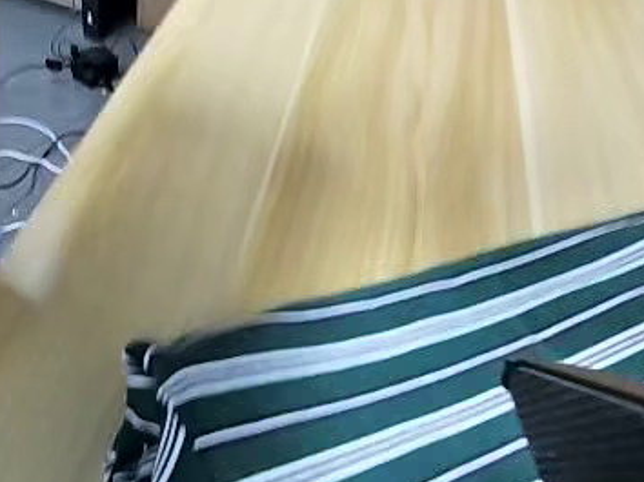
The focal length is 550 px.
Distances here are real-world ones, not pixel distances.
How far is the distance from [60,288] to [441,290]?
0.543 feet

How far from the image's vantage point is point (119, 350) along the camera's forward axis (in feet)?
0.65

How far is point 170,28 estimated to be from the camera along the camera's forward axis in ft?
1.20

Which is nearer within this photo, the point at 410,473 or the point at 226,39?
the point at 410,473

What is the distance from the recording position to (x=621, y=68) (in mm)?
478

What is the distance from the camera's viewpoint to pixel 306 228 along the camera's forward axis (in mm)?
272

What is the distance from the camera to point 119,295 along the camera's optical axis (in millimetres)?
217

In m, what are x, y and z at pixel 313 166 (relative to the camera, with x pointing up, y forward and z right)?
(0.039, 0.306, -0.005)

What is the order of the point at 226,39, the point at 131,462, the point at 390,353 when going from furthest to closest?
the point at 226,39
the point at 390,353
the point at 131,462

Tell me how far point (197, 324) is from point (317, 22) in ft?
0.89

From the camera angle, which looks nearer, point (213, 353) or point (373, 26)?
point (213, 353)

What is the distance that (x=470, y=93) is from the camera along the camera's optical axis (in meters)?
0.40

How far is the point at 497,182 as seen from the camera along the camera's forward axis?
1.096 ft

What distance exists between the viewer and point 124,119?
29.5cm

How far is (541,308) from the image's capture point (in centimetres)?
26.6

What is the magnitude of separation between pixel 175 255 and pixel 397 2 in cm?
31.1

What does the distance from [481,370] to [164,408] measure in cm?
12.8

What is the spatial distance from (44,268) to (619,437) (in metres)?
0.21

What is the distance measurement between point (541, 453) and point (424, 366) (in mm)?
134

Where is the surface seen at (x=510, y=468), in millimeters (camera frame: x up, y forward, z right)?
(-82, 201, 68)

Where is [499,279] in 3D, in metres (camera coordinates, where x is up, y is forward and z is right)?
(-0.019, 0.273, 0.082)

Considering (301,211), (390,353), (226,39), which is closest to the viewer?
(390,353)

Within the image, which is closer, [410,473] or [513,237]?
[410,473]
